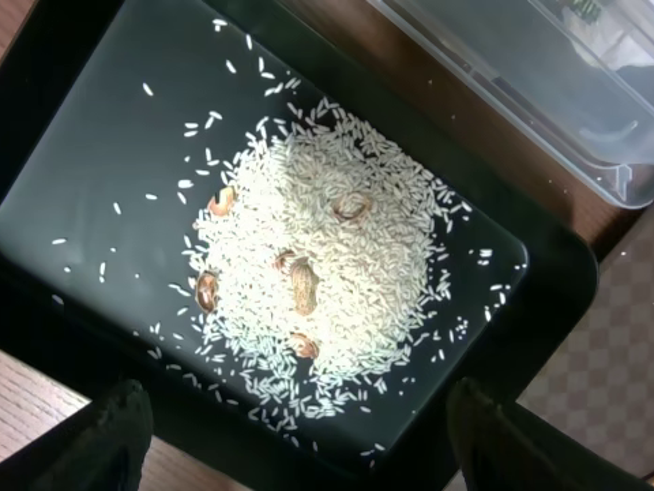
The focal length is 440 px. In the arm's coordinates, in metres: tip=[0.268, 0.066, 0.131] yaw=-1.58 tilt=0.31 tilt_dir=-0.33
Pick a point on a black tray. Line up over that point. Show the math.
Black tray: pixel (106, 157)
Where the gripper would land: (267, 270)
Gap right in the image ≈ -0.079 m
Gap up in the image ≈ 0.056 m
Image right, in the arm's axes = (cos(yaw), sin(yaw)) = (cos(-1.58), sin(-1.58)) = (-0.009, -1.000)
Image up, in the arm's axes = (-sin(yaw), cos(yaw)) = (1.000, -0.009)
Move = gap right × image right + gap up × image up = -0.079 × (-0.009, -1.000) + 0.056 × (1.000, -0.009) = (0.057, 0.078) m
Goal = tip + move = (0.268, 0.066) + (0.057, 0.078) = (0.325, 0.144) m
Length of the move = √(0.057² + 0.078²) = 0.097 m
Already lined up (within 0.02 m)? 0.097 ≥ 0.02, so no
